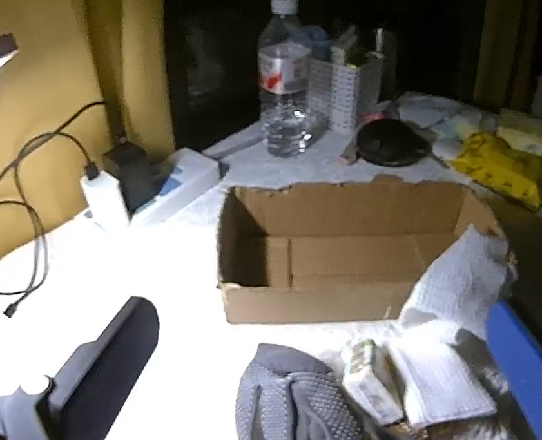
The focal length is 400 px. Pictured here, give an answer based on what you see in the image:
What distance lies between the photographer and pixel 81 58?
0.329 meters

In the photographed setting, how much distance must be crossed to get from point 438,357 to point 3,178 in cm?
43.5

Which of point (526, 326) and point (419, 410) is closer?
point (526, 326)

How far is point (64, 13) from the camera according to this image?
285mm

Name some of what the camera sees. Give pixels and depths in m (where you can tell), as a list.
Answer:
- power strip (185, 185): 0.474 m
- water bottle (284, 81)
- black round case (390, 142): 0.510 m
- grey dotted glove (300, 410): 0.242 m
- white basket (345, 87): 0.557 m
- small tissue pack (374, 381): 0.239 m

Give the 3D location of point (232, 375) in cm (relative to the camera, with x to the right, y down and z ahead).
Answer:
(-3.4, 13.0, 31.3)

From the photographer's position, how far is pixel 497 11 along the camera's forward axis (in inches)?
27.67

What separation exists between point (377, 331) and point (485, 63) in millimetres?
778

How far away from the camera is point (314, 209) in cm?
40.8

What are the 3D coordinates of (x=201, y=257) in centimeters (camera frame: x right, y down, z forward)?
(-7.5, 4.0, 41.7)

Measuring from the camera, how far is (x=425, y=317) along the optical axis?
0.285 meters

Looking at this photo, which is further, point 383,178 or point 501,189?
point 501,189

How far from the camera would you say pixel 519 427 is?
0.814 feet

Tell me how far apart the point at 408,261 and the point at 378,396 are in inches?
7.59

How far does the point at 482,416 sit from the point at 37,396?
0.925 feet

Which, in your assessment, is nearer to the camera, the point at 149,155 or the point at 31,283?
the point at 31,283

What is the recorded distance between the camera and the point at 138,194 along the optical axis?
0.430m

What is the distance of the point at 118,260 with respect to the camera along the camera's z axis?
0.410 metres
